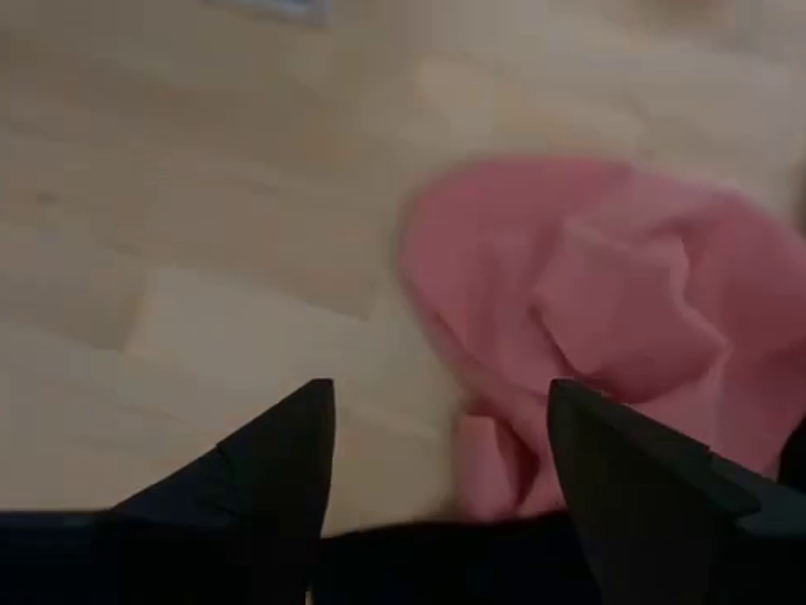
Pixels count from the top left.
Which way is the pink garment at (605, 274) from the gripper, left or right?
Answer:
right
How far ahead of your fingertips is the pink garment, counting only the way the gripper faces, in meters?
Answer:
0.134
